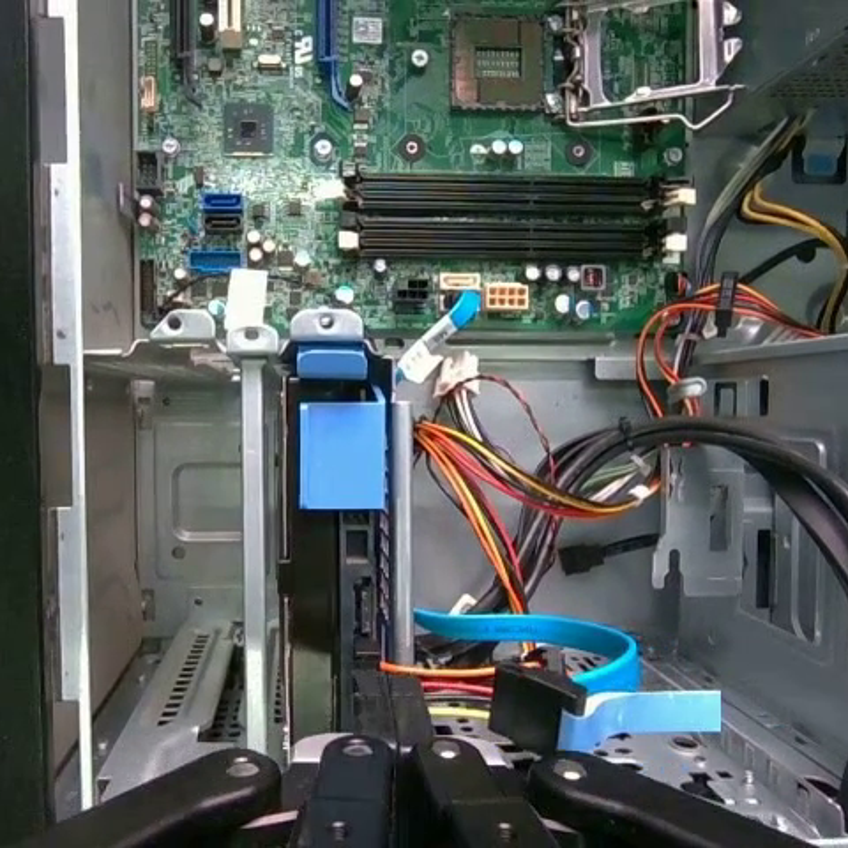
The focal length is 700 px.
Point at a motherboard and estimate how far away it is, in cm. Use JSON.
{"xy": [371, 151], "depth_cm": 30.7}
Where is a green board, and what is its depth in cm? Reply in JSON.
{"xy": [297, 189], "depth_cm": 30.5}
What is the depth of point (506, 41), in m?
0.308
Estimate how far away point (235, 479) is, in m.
0.325
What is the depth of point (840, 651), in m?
0.227
